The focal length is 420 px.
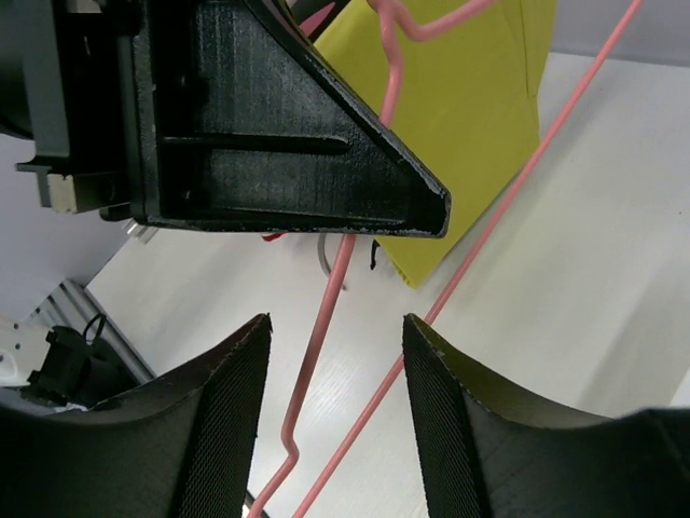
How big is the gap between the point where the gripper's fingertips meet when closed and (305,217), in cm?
4.5

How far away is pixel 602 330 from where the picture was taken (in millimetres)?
402

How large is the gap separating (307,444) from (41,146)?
0.427 metres

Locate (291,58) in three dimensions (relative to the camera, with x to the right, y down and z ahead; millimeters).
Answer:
(-14, -52, 107)

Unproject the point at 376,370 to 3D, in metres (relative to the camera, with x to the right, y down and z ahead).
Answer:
(0.036, 0.120, 0.471)

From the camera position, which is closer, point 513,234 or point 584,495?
point 584,495

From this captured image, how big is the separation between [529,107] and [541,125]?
13.5cm

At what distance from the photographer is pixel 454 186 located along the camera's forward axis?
413 mm

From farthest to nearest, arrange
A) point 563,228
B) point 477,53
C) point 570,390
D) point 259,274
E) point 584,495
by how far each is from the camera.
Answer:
point 259,274 → point 563,228 → point 570,390 → point 477,53 → point 584,495

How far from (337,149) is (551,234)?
1.397 ft

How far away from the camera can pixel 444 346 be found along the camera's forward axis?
111mm

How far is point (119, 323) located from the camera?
0.680 meters

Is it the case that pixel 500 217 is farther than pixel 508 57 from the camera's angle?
Yes

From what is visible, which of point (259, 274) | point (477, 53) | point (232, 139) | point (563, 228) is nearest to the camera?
point (232, 139)

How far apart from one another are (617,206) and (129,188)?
495mm

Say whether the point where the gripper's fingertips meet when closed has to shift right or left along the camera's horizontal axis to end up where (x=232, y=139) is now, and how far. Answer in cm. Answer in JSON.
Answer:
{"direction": "left", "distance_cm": 2.7}

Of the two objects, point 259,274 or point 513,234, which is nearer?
point 513,234

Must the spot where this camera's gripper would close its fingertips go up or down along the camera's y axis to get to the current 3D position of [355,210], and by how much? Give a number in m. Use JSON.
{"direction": "up", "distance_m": 0.034}

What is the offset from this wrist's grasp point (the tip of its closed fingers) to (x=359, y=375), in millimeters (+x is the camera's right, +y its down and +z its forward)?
(20, 106, 328)

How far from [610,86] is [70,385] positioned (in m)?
0.774

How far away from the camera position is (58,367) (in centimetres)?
50.1

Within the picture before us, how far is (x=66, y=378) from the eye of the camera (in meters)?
0.508

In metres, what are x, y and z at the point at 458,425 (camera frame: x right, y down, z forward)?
(0.020, 0.029, 0.074)

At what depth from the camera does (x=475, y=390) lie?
0.274 feet

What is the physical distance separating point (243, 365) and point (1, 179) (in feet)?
2.543

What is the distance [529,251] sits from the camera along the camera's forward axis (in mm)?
469

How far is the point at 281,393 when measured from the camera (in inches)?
19.84
